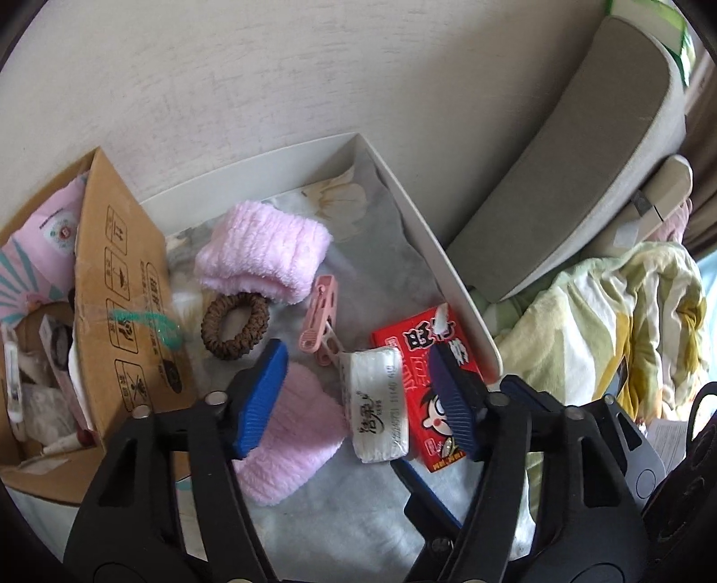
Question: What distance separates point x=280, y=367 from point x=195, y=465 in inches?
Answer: 2 inches

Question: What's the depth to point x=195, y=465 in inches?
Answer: 2 inches

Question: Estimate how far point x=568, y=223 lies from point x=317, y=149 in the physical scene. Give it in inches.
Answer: 12 inches

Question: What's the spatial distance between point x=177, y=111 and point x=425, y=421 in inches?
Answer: 9 inches

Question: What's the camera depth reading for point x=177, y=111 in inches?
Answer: 4 inches

